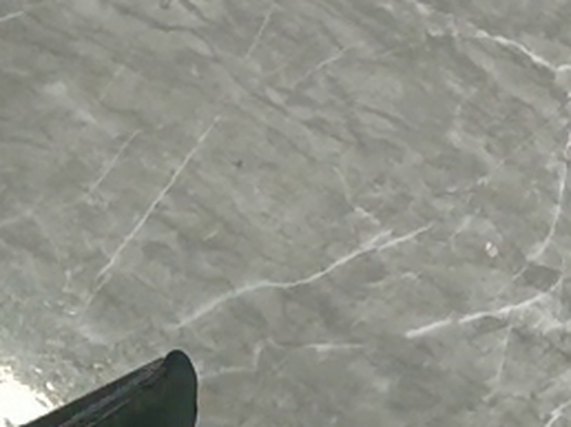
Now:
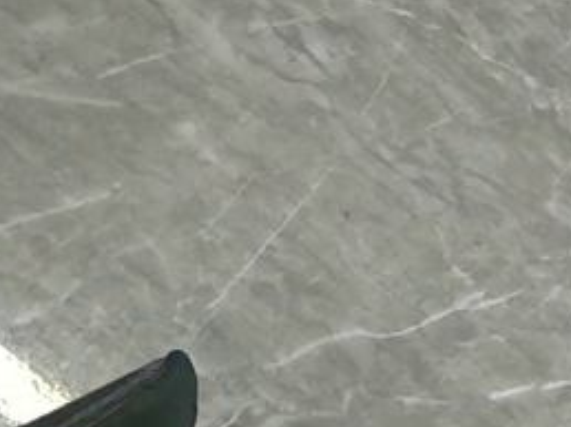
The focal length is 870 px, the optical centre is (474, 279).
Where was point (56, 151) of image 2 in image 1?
out of view
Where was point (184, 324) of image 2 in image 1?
[75, 293]
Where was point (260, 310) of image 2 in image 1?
[155, 272]
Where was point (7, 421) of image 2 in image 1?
out of view
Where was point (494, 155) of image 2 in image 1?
[390, 89]
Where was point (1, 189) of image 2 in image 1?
out of view
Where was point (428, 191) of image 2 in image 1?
[323, 132]
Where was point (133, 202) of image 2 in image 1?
[6, 172]
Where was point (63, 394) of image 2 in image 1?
out of view
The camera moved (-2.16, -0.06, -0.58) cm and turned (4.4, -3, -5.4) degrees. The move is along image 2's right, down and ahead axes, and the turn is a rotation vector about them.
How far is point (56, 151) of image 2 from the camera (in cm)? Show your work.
Same point in image 1: out of view, so can't triangulate
Depth ≈ 33.7 cm
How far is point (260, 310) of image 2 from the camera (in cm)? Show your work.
Same point in image 1: (155, 272)
Lens distortion: small
Without the rotation = (155, 272) rotated by (-4.4, 3, 5.4) degrees = (204, 311)
Shift in x = 204 - 260 = -56 px
Pixels from centre = 204 - 474 = -270 px
Depth = (focal length · move right - pixels from centre · move ahead) / shift = (870 · (-2.16) - (-270) · (-0.58)) / (-56) = (-1879.2 - 156.6) / (-56) = -2035.8 / (-56) = 36.4 cm
